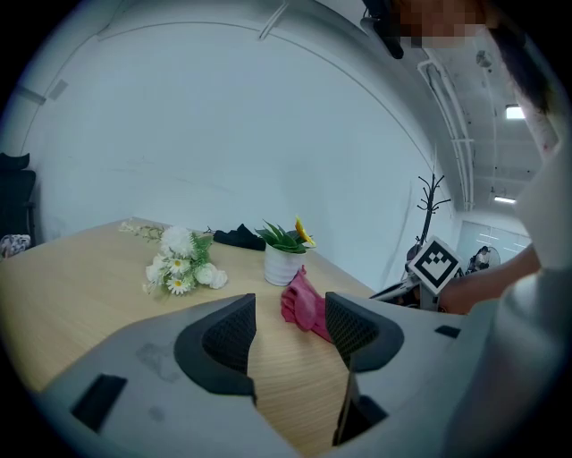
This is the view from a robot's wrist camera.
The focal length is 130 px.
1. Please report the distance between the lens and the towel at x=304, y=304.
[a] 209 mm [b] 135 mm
a
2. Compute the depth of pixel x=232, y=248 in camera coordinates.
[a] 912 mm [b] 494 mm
b
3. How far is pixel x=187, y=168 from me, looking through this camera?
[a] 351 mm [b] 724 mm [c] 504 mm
c
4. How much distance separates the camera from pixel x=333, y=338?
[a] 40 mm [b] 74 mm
b
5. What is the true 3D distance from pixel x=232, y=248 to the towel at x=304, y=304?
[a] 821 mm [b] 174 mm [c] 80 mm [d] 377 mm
d
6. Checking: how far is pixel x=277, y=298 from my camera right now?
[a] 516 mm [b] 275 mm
b
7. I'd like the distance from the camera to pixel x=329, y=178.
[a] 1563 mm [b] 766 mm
b
